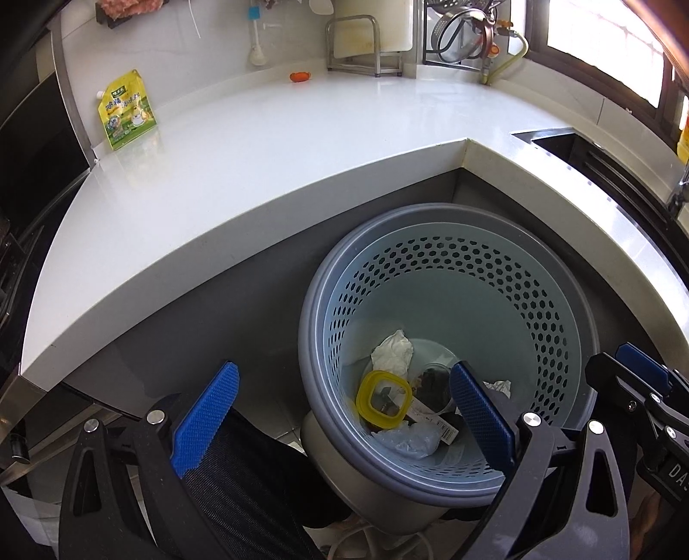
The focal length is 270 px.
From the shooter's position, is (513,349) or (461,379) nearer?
(461,379)

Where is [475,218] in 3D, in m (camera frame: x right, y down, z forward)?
(0.135, -0.072, 0.243)

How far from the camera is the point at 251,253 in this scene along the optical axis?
0.18 metres

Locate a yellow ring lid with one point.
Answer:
(383, 399)

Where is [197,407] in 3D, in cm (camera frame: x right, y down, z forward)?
(-4.8, 3.9, 7.0)

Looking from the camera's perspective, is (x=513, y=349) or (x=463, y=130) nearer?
(x=463, y=130)

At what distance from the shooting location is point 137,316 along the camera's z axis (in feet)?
0.47

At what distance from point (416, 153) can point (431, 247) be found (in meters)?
0.11

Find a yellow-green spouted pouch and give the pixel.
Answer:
(127,112)

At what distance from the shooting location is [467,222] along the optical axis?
0.25m

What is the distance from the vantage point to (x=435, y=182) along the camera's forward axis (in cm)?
26.6

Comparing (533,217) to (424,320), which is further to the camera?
(424,320)

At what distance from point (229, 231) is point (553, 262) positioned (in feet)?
0.94

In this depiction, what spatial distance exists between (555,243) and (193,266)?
0.32 m

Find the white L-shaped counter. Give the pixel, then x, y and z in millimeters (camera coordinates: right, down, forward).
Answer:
[302, 142], at (-38, -131, 211)

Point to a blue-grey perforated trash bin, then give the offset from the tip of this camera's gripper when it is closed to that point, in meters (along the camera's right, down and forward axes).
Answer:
[556,302], offset (0.218, -0.020, 0.078)

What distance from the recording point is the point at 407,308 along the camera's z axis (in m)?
0.37

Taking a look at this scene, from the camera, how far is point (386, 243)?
257 mm

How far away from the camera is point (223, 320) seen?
207mm

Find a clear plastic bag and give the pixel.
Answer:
(409, 440)

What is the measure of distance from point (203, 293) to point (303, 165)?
0.398ft

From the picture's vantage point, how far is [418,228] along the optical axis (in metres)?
0.26
